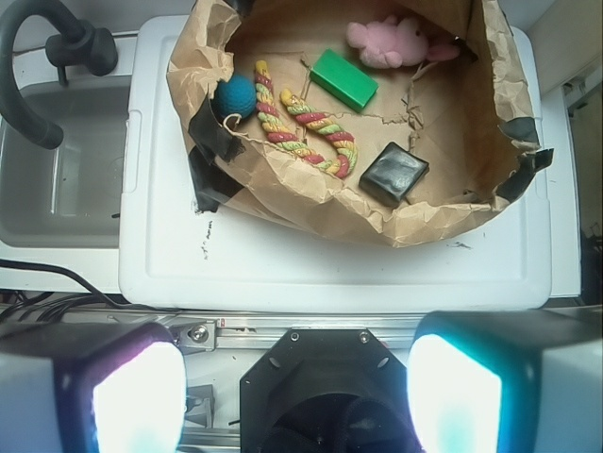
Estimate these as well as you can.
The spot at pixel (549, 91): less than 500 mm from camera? Yes.
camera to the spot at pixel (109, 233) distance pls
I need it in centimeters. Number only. 29.1
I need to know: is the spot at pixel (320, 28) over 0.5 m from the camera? No.
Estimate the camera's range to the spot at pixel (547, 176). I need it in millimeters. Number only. 308
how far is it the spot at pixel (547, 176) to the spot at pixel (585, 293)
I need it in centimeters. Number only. 12.6
